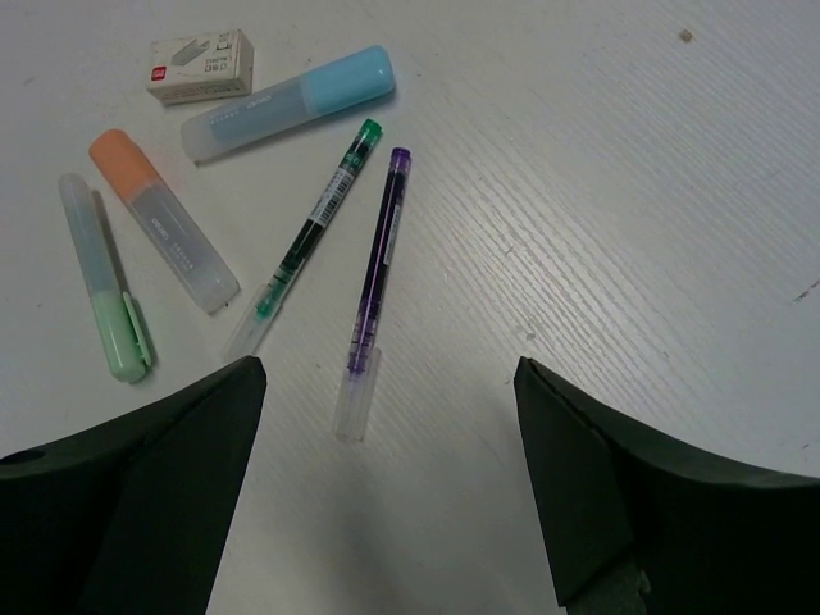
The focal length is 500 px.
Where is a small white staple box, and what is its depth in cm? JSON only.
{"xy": [203, 67], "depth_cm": 26.5}
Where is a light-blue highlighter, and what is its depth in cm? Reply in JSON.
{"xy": [360, 77], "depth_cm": 24.3}
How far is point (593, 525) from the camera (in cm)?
8.9
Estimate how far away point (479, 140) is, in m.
0.243
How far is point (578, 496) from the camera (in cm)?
9.6
